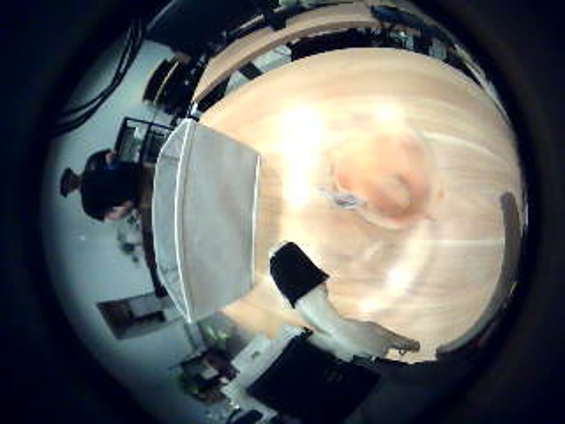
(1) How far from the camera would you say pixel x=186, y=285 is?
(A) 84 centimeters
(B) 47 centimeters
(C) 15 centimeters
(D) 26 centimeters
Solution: C
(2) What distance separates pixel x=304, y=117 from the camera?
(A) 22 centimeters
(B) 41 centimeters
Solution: A
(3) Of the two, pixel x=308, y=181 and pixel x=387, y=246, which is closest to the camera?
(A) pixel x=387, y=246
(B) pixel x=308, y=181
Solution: A
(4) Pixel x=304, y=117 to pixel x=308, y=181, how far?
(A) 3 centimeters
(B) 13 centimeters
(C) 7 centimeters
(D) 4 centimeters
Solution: B
